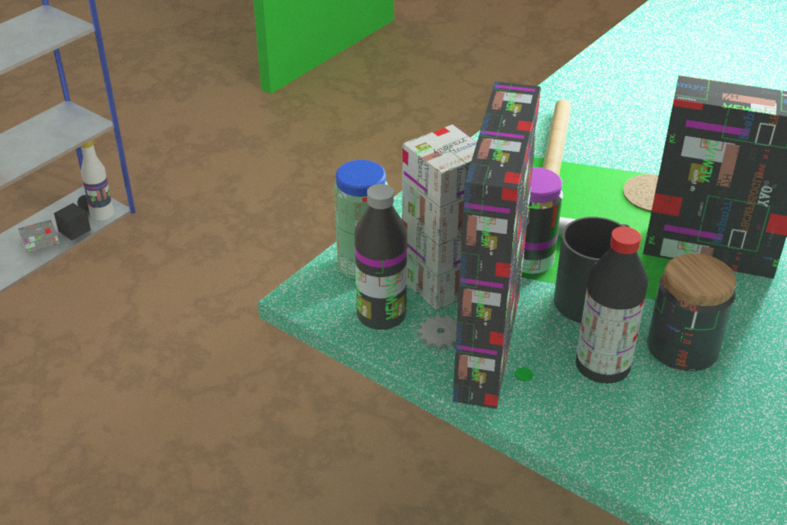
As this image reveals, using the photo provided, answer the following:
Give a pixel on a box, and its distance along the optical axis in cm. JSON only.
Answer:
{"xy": [435, 212], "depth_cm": 119.0}

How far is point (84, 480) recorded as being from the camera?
6.849 ft

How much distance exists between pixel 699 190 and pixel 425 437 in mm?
1049

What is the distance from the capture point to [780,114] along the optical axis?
1.191m

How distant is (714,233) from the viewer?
1.311m

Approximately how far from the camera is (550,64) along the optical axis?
11.148ft

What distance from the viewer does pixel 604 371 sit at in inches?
46.19

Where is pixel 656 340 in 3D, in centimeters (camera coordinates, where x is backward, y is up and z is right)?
(-119.7, -9.0, 30.1)

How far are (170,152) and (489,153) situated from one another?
2127 millimetres

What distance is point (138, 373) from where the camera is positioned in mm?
2316

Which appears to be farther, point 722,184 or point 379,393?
point 379,393

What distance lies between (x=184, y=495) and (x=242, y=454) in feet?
0.476

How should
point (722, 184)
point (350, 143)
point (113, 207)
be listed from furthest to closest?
point (350, 143) > point (113, 207) > point (722, 184)

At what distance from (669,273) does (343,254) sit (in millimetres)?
395

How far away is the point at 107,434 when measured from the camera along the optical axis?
2.180m

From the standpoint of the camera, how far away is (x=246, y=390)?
89.70 inches

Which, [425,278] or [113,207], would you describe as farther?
[113,207]

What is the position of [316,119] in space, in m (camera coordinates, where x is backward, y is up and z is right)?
(-3.136, 0.429, -0.232)
